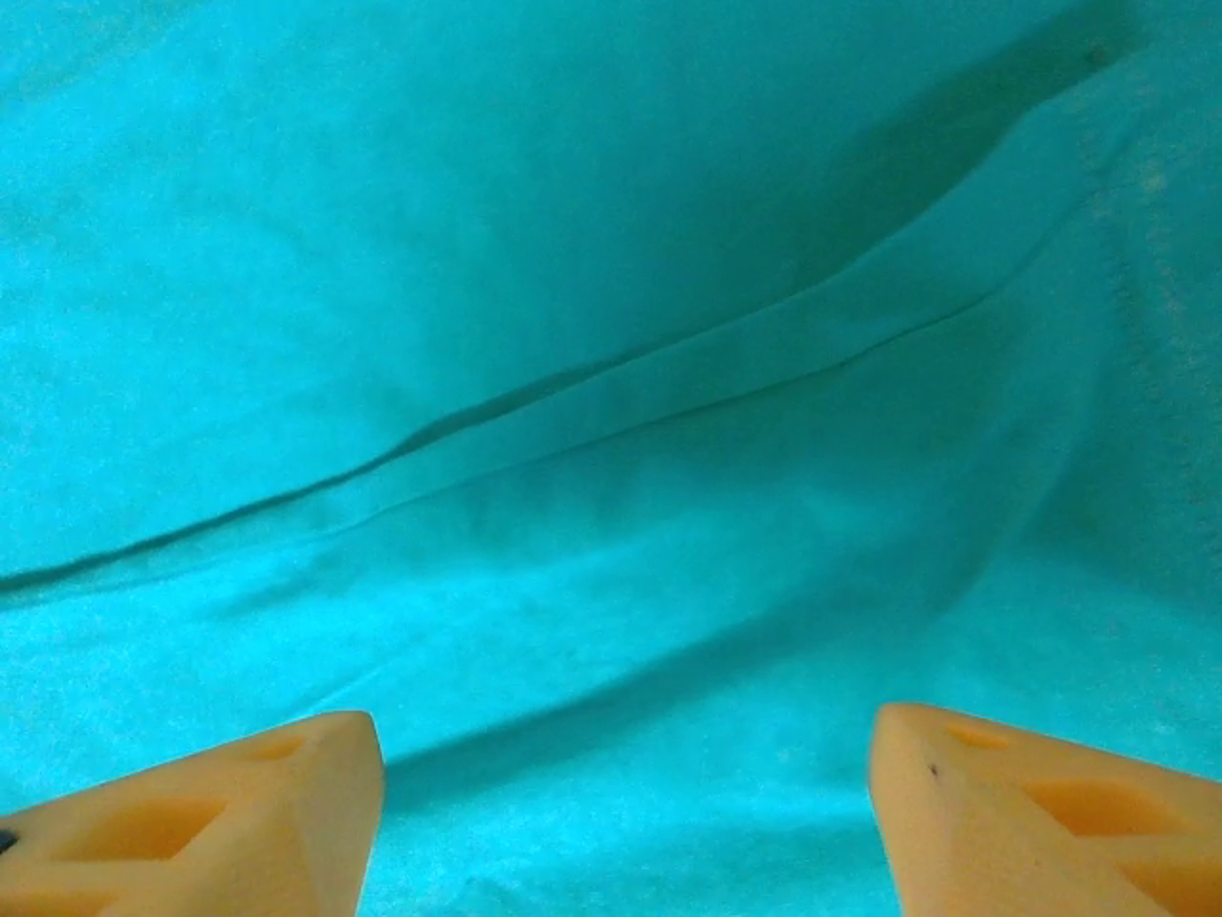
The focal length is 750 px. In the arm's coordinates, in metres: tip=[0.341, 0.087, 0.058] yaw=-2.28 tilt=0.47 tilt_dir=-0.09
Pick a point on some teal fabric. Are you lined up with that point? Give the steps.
Teal fabric: pixel (613, 396)
Where the gripper would land: (693, 638)
Error right in the image ≈ -0.014 m
Error up in the image ≈ 0.045 m
Image right, in the arm's axes = (cos(yaw), sin(yaw)) = (cos(-2.28), sin(-2.28)) = (-0.651, -0.759)
Image up, in the arm's axes = (-sin(yaw), cos(yaw)) = (0.759, -0.651)
Move = error right × image right + error up × image up = -0.014 × (-0.651, -0.759) + 0.045 × (0.759, -0.651) = (0.043, -0.019) m
New position = tip + move = (0.341, 0.087) + (0.043, -0.019) = (0.384, 0.068) m
Length of the move = √(0.043² + (-0.019)²) = 0.047 m
Lined up (within 0.02 m)? 0.047 ≥ 0.02, so no
